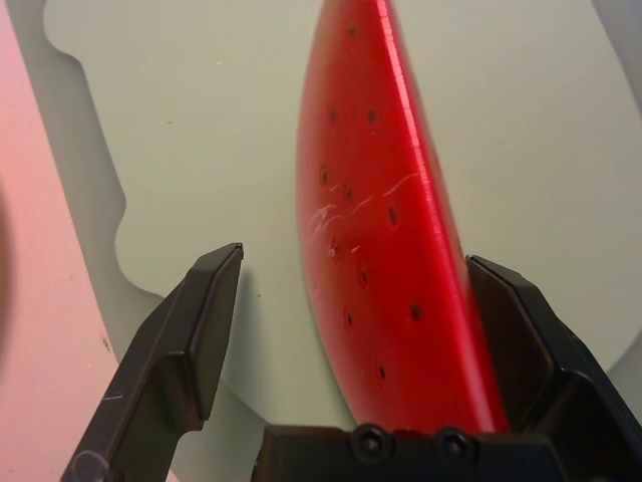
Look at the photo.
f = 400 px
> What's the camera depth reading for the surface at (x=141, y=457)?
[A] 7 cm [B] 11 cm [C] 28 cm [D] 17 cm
[A] 7 cm
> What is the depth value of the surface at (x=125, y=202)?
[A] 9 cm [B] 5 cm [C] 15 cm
[C] 15 cm
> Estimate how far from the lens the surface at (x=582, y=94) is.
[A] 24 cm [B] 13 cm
[B] 13 cm
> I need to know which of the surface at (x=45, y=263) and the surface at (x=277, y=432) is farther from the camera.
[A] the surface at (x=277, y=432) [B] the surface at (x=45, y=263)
[B] the surface at (x=45, y=263)
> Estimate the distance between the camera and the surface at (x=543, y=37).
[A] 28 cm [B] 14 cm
[B] 14 cm
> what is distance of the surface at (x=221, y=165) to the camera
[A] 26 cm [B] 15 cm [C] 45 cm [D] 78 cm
[B] 15 cm
